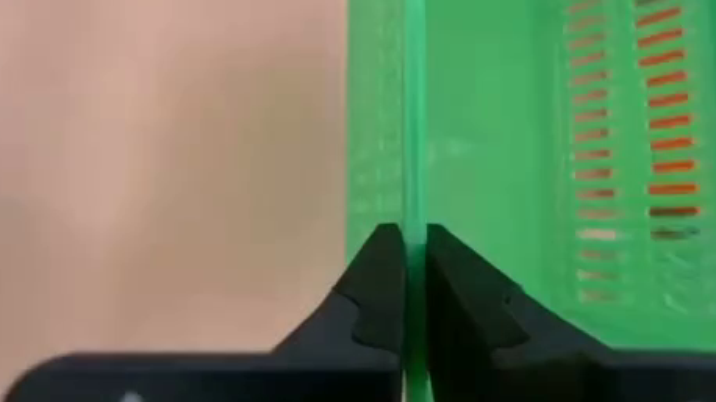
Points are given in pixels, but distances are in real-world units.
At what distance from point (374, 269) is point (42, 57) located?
143 mm

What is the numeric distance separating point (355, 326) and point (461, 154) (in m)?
0.117

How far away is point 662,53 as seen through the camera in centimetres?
15.9

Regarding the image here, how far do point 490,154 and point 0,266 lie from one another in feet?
0.532

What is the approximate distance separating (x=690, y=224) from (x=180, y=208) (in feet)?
0.547

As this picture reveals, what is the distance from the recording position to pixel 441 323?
7.3cm

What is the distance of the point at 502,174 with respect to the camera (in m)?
0.179

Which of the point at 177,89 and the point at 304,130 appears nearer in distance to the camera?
the point at 177,89

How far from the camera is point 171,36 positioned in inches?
7.26

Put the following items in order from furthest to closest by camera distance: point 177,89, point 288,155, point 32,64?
1. point 288,155
2. point 177,89
3. point 32,64

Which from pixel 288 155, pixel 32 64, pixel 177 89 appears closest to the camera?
pixel 32 64

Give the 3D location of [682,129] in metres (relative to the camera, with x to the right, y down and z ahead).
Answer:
(0.099, -0.022, 0.153)

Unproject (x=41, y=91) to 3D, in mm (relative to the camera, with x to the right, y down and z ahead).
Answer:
(-104, -36, 161)

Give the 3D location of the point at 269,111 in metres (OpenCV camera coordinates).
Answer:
(-0.037, -0.037, 0.206)

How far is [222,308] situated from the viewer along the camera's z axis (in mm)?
192

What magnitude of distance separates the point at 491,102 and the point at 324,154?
2.98 inches

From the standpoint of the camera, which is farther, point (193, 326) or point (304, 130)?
point (304, 130)

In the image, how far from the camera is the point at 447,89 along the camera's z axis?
0.173m

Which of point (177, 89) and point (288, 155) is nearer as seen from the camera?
point (177, 89)

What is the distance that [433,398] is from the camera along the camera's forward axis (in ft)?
0.270

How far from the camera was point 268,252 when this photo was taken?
0.667ft

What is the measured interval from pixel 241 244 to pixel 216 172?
0.030 m

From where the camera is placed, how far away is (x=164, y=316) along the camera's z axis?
18.0cm
